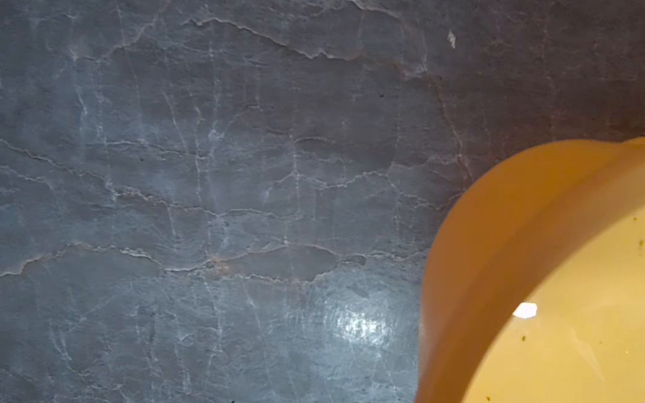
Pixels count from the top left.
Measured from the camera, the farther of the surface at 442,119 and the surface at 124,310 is the surface at 124,310.
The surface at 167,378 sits 224 millimeters from the camera.
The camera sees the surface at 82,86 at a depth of 211 millimeters.
